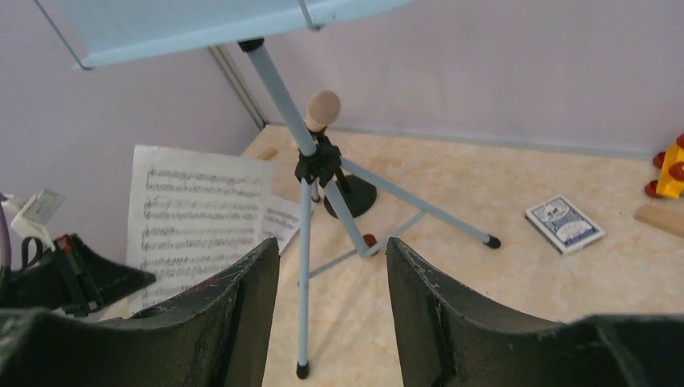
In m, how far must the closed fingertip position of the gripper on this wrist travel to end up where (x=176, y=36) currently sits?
0.23

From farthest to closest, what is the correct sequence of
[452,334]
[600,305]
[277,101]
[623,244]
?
[623,244] → [600,305] → [277,101] → [452,334]

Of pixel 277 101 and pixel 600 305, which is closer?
pixel 277 101

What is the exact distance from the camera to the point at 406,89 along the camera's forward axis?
0.73 metres

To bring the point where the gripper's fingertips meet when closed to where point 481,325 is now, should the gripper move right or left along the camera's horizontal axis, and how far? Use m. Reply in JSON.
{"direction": "right", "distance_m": 0.029}

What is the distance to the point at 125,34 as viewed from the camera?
0.31 metres

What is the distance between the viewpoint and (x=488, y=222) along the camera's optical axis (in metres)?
0.59

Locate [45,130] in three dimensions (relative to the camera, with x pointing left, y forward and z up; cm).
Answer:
(57.1, 66.3, 12.6)

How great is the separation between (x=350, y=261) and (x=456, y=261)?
185 mm

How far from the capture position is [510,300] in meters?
0.50

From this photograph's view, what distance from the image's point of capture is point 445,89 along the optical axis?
689 mm

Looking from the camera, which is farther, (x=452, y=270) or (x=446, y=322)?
(x=452, y=270)

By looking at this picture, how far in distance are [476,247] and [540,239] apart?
97mm

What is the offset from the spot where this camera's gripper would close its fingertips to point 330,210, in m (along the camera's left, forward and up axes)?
(0.021, 0.573, -0.009)

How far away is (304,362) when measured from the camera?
513mm

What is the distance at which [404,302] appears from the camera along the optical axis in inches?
4.37

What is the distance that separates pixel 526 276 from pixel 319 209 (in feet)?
1.33

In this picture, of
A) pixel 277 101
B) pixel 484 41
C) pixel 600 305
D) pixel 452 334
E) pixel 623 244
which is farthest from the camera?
pixel 484 41

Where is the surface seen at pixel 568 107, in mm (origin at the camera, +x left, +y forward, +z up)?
(-386, 590, 151)

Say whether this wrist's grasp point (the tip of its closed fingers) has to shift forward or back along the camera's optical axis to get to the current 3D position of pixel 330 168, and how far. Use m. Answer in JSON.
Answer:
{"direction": "forward", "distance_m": 0.272}

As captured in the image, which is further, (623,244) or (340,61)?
(340,61)

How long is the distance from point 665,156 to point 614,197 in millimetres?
96

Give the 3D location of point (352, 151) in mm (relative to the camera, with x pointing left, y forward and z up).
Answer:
(-25, 834, 105)

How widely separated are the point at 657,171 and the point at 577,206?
5.44 inches

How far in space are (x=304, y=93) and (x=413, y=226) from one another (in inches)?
18.65

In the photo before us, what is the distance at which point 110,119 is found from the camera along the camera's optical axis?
2.467ft

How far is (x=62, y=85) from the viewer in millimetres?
672
